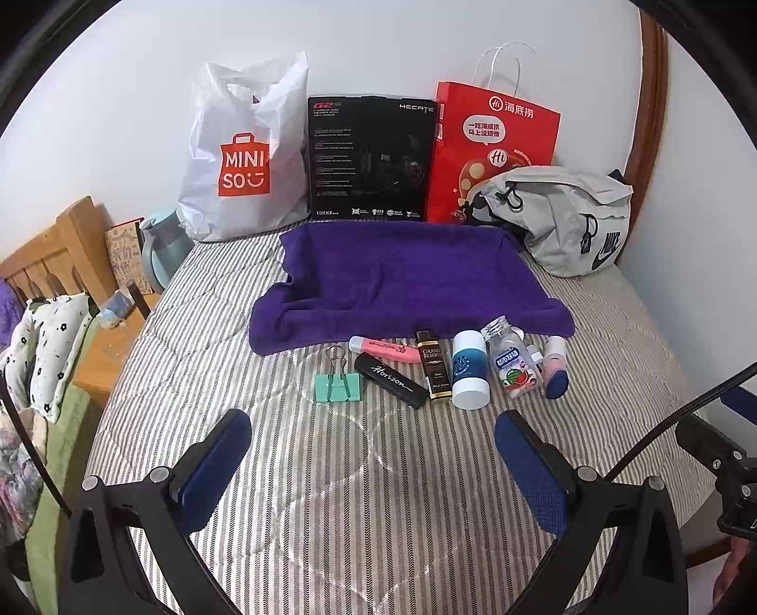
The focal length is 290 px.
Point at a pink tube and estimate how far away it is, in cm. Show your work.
Location: (400, 353)
Endpoints: (349, 343), (420, 357)
Apparent size = sqrt((420 - 349)^2 + (357 - 343)^2) = 72 px
Actual size: about 7.5 cm
Depth = focal length * actual size / apparent size = 290 * 7.5 / 72 = 30.2 cm
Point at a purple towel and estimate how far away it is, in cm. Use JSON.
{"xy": [379, 280], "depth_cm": 37.9}
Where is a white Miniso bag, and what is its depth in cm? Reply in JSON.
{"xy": [245, 184], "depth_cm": 38.0}
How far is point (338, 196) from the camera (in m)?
0.479
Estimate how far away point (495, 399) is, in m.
0.272
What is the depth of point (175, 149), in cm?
42.0
